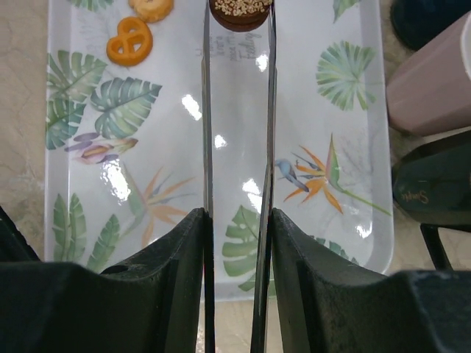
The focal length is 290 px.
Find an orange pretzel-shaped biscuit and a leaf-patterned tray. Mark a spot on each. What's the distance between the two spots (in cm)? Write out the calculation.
Orange pretzel-shaped biscuit: pixel (133, 29), depth ~ 27.0 cm
Leaf-patterned tray: pixel (125, 129), depth ~ 26.3 cm
Gap in the image plane ~ 9.5 cm
Depth gap = 27.0 - 26.3 = 0.7 cm
Distance = sqrt(gap in the image plane**2 + depth gap**2) = sqrt(9.5**2 + 0.7**2) = 9.5 cm
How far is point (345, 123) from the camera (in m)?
0.282
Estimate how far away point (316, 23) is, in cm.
28.6
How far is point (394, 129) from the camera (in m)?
0.287
